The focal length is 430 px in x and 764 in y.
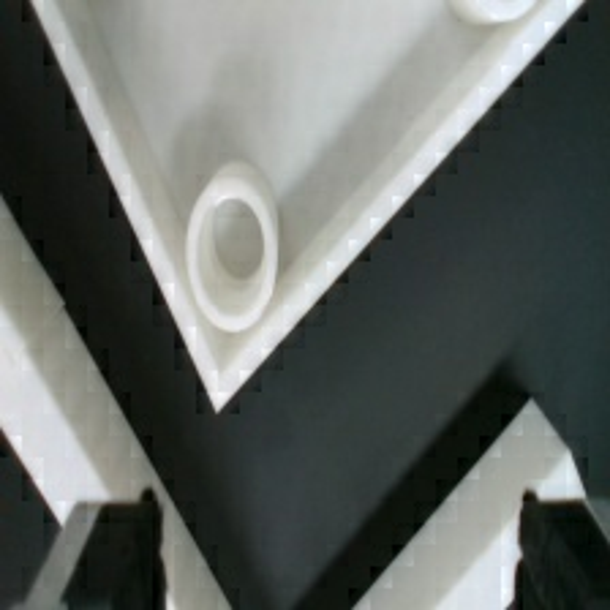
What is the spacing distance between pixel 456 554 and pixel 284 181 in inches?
4.69

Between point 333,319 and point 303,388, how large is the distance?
0.02 meters

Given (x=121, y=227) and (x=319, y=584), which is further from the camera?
(x=319, y=584)

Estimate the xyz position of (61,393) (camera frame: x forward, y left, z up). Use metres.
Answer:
(0.166, 0.095, -0.020)

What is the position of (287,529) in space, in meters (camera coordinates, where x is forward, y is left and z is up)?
(0.207, 0.011, -0.062)

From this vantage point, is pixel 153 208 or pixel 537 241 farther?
pixel 537 241

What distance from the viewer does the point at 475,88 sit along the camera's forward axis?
0.15 metres

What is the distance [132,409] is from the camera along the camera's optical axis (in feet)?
0.63

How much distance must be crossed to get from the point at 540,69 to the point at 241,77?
12.3cm

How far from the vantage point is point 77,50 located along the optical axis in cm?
14.6

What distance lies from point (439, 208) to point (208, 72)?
0.332ft

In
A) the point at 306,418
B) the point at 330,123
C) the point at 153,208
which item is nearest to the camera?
the point at 153,208

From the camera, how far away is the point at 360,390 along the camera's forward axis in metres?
0.20

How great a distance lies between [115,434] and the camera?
17.7cm

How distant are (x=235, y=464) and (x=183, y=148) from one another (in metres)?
0.08

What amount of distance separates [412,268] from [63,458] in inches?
5.81

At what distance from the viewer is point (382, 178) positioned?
0.543ft

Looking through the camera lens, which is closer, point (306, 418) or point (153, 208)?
point (153, 208)

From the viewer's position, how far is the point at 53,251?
0.18 metres

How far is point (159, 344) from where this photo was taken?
0.19 meters

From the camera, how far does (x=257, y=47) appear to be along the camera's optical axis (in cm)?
17.1

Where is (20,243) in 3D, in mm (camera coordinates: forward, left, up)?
(173, 116, 13)

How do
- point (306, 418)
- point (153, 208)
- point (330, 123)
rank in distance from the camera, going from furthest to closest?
point (306, 418), point (330, 123), point (153, 208)
